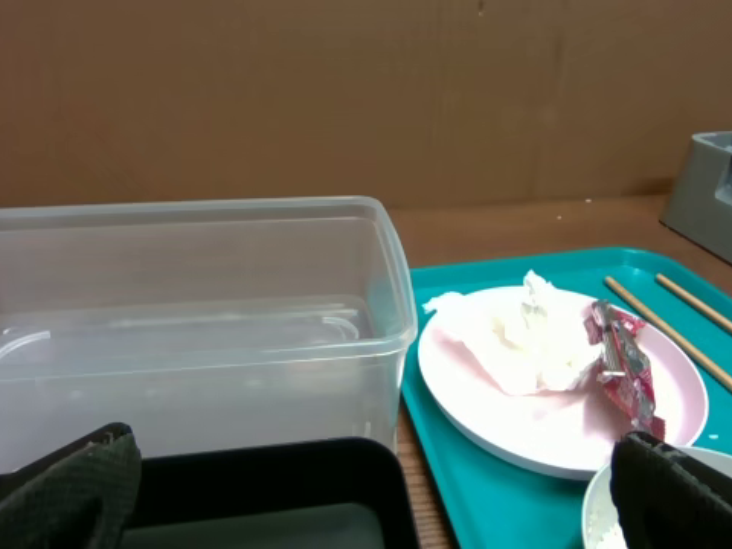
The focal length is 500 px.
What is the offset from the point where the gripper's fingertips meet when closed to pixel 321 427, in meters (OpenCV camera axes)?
(-0.024, 0.044, 0.158)

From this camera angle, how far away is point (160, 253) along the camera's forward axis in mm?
378

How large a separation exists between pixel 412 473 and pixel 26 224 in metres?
0.317

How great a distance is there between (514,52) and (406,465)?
1.546 feet

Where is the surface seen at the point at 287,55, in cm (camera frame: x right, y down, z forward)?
(-8.4, -23.3, 52.9)

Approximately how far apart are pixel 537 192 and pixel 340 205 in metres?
0.371

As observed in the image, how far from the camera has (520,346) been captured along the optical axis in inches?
13.14

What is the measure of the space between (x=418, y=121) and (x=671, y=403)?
398 mm

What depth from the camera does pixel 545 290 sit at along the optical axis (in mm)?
356

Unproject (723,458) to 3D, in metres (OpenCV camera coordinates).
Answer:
(0.173, 0.089, 0.233)

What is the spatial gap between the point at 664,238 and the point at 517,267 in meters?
0.214

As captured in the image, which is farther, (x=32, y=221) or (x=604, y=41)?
(x=604, y=41)

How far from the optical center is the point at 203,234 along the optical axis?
14.72 inches

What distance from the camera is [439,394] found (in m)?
0.310

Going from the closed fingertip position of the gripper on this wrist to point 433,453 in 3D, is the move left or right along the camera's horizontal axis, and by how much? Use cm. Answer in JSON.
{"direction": "right", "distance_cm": 3.7}

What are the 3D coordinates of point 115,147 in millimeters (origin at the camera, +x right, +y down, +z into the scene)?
(-280, -142, 557)

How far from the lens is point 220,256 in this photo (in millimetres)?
383

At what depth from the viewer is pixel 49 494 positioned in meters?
0.071

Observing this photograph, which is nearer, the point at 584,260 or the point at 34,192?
the point at 584,260

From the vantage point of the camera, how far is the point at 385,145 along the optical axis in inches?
23.21

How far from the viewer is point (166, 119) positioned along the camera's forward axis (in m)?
0.548

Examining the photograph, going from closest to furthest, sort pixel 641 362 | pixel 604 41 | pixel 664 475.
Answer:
pixel 664 475
pixel 641 362
pixel 604 41

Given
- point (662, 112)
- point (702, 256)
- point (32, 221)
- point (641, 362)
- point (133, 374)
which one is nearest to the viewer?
point (133, 374)

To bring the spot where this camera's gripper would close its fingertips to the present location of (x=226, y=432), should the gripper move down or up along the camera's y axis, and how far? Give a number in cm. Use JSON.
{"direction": "down", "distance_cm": 4.4}

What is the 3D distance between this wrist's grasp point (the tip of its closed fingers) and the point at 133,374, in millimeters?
157

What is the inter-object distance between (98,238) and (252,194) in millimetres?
250

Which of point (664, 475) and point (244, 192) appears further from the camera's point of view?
point (244, 192)
